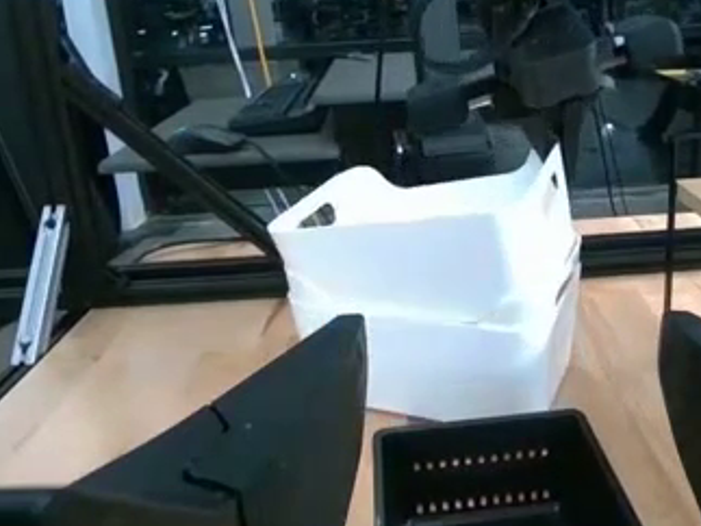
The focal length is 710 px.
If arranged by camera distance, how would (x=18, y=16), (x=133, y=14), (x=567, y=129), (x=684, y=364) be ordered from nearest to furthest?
(x=684, y=364), (x=567, y=129), (x=18, y=16), (x=133, y=14)

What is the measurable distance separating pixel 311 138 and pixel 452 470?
2.880 ft

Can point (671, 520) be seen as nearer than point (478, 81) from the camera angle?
Yes

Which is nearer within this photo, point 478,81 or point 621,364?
point 478,81

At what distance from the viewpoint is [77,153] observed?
711 mm

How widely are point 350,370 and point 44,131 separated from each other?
684 mm

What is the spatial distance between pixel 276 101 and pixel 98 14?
8.306 feet

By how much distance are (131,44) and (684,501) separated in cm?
369.2

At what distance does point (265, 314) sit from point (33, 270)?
0.21 meters

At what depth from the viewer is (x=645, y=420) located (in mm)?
468

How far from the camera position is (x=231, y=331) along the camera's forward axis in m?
0.68

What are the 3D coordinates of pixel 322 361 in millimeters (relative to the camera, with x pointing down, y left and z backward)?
(12, 3, -87)

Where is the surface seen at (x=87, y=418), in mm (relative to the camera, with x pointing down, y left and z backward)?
(114, 191, -561)

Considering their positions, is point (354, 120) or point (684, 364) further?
point (354, 120)

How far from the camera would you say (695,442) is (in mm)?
89

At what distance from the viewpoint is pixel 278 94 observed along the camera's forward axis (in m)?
1.45

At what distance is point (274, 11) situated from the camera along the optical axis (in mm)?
3471

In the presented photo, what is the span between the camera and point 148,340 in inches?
26.56

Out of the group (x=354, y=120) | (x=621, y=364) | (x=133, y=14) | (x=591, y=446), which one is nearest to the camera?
(x=591, y=446)

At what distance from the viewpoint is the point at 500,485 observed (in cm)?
38.1

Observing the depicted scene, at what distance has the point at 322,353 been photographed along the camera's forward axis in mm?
89

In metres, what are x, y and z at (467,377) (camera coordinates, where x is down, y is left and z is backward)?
(0.071, -0.074, -0.436)

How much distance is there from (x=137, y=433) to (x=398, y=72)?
864 millimetres
